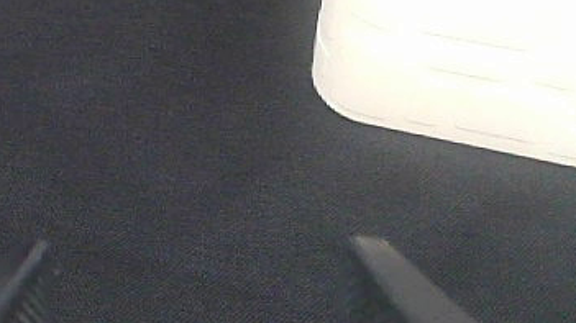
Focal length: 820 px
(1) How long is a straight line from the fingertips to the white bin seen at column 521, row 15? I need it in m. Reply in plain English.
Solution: The gap between the jaw tips and the white bin seen at column 521, row 15 is about 0.270 m.
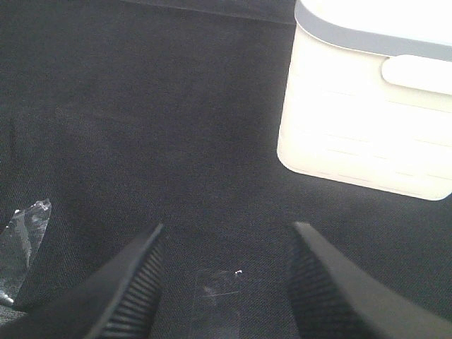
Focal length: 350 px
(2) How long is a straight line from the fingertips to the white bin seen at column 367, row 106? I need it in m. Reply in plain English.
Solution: The gap between the jaw tips and the white bin seen at column 367, row 106 is about 0.254 m.
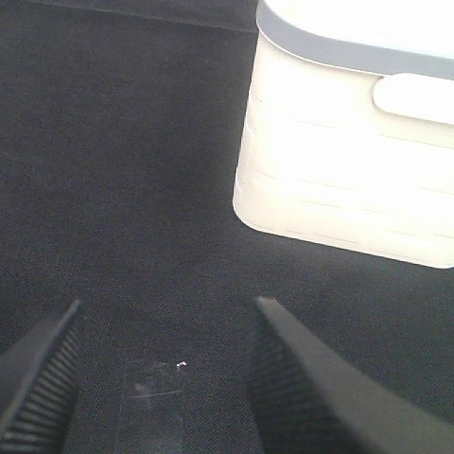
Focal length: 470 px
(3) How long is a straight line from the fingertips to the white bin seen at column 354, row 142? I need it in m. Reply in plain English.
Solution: The gap between the jaw tips and the white bin seen at column 354, row 142 is about 0.254 m.
